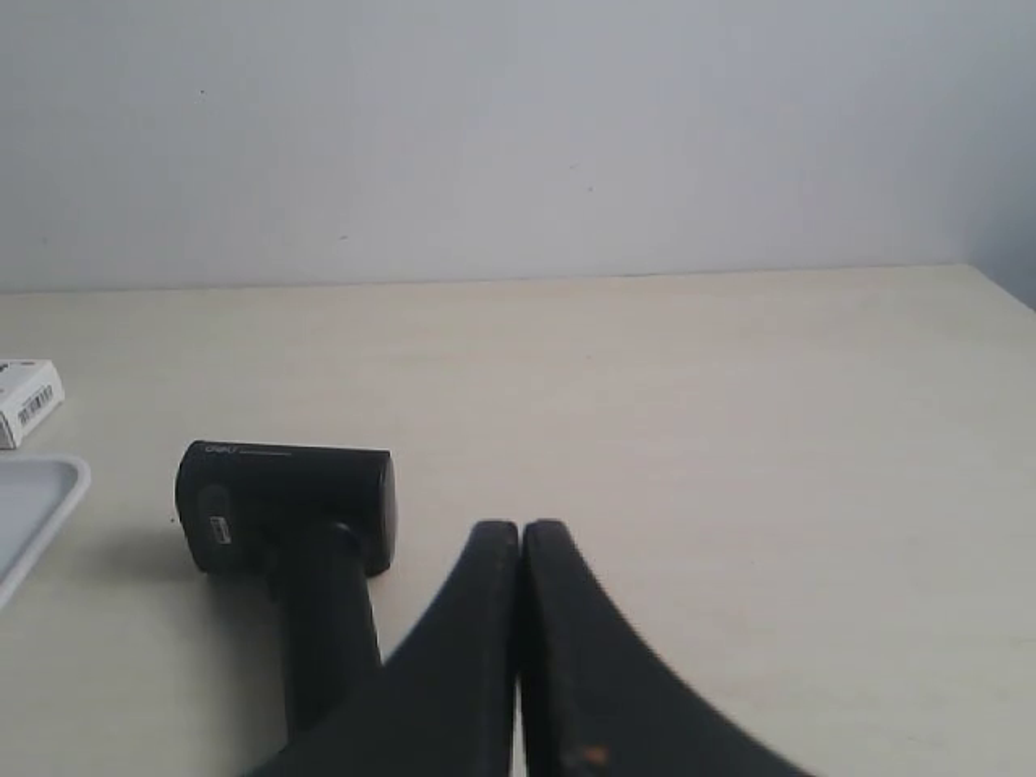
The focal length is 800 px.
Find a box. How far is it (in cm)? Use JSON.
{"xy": [29, 384], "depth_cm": 47.1}
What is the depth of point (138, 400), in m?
0.51
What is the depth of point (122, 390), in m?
0.52
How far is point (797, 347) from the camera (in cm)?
56.2
